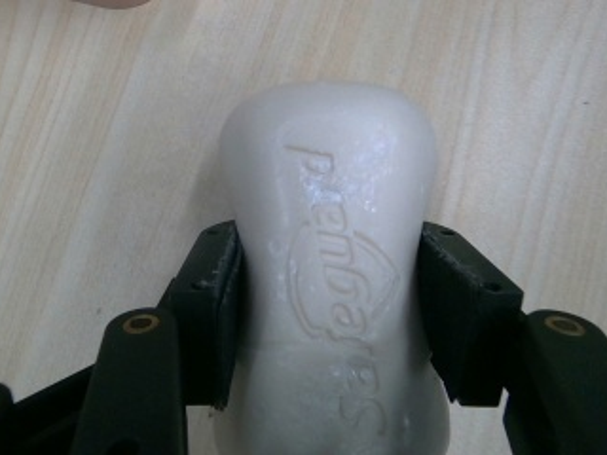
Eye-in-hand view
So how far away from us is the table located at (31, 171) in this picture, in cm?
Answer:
12.4 centimetres
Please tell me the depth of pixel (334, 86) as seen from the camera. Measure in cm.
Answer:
8.3 centimetres
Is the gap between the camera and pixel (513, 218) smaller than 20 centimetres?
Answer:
Yes
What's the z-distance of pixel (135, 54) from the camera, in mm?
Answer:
129 millimetres
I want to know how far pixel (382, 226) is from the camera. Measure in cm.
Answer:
7.5 centimetres
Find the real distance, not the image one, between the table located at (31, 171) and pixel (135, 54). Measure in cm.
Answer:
4.9 centimetres
